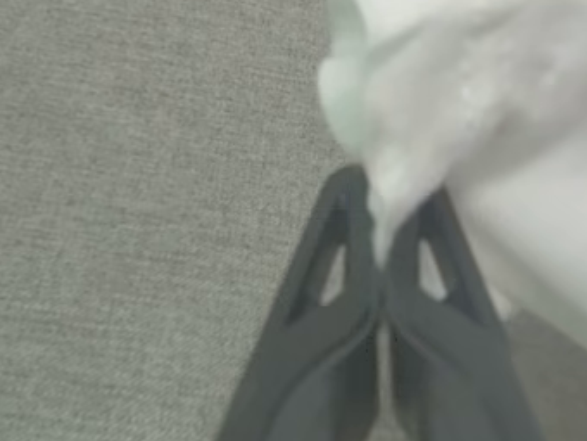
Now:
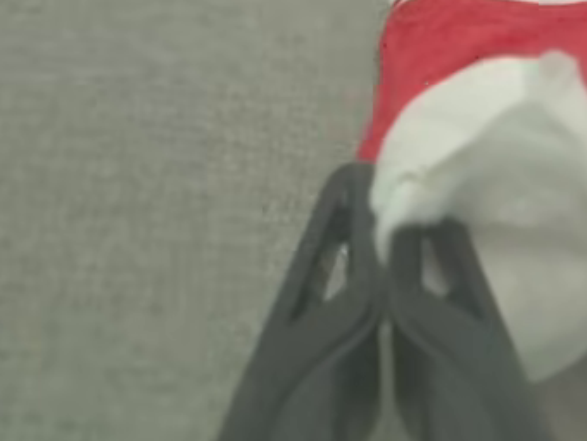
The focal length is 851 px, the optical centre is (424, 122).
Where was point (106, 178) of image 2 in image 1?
out of view
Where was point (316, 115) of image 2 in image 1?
out of view
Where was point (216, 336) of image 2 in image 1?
out of view
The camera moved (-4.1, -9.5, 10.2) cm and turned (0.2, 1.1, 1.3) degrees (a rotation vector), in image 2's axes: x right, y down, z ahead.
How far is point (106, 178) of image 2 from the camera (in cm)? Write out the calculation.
In image 1: out of view, so can't triangulate
Depth by eye ≈ 18.9 cm
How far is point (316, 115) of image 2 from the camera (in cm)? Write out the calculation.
In image 1: out of view, so can't triangulate
Depth by eye ≈ 21.9 cm
